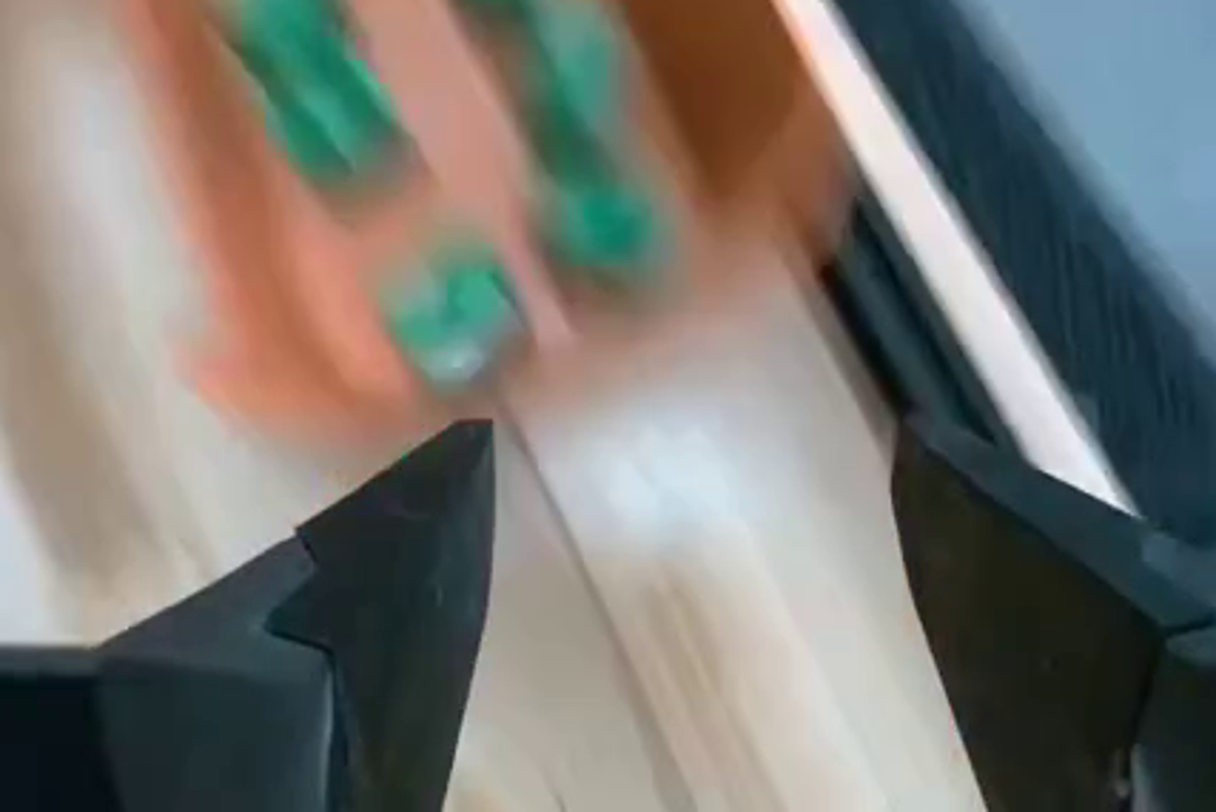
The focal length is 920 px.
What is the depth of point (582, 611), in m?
0.240
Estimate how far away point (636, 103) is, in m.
0.266
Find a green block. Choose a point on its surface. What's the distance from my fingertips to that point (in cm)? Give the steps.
Where the fingertips would meet: pixel (691, 460), depth ≈ 10.9 cm
Green block: pixel (454, 309), depth ≈ 24.5 cm
Ahead = object depth - fingertip depth = 24.5 - 10.9 = 13.6 cm
Right of the fingertips ≈ -5.0 cm
Down from the fingertips ≈ -1.7 cm
Total distance = √(ahead² + right² + down²) = √(13.6² + (-5.0)² + (-1.7)²) = 14.6 cm
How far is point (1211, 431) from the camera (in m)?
0.249
